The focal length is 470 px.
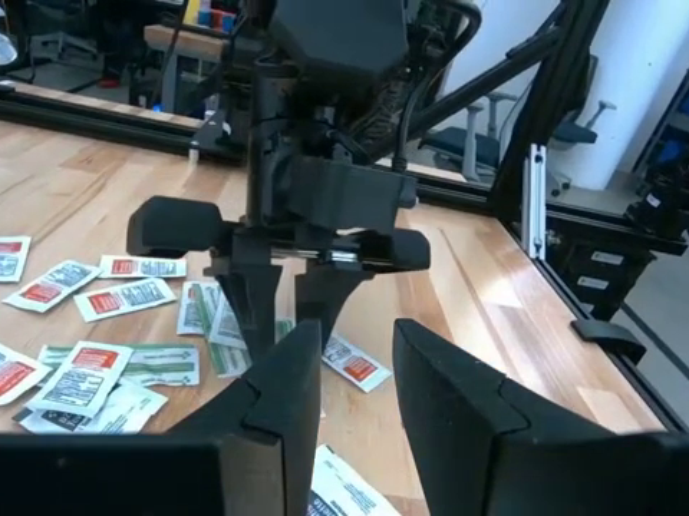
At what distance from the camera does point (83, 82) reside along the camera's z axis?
3.48 m

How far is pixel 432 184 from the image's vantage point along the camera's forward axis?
2.191 feet

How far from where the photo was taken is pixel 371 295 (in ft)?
1.31

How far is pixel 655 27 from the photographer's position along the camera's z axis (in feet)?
11.10

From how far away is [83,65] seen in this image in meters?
3.75

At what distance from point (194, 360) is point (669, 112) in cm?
464.1

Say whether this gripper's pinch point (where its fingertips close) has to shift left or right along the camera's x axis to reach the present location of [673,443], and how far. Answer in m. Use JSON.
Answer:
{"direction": "right", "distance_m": 0.022}

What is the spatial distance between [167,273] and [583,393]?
0.33 metres

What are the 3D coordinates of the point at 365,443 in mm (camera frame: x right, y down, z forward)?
(11, 104, 260)

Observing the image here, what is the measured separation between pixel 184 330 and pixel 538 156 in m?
0.49

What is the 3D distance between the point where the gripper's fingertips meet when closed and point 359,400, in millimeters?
191

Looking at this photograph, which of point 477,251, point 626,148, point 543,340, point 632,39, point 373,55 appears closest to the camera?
point 373,55

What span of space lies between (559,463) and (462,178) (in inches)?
29.32

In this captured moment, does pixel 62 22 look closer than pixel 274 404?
No

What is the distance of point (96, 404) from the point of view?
0.23 meters

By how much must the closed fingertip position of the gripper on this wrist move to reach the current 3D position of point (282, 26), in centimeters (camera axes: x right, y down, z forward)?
(-3.1, -12.3, 9.5)

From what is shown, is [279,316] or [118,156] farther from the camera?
[118,156]

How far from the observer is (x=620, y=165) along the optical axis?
4.00 m

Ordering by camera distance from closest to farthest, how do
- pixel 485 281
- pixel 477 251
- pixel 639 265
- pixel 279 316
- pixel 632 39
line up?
pixel 279 316 < pixel 485 281 < pixel 477 251 < pixel 639 265 < pixel 632 39

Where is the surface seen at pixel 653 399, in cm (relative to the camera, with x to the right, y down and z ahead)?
(23.4, 10.8, 36.3)

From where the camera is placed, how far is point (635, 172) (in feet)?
13.19

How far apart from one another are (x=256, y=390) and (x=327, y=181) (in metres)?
0.17

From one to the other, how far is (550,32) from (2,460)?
0.63 m

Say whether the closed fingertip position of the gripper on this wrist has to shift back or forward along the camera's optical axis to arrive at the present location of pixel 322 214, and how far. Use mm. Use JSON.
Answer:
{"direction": "forward", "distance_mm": 123}

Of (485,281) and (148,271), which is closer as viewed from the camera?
(148,271)

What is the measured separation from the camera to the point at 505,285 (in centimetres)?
47.3

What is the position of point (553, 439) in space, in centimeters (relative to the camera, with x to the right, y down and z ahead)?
(2.6, 2.2, 5.8)
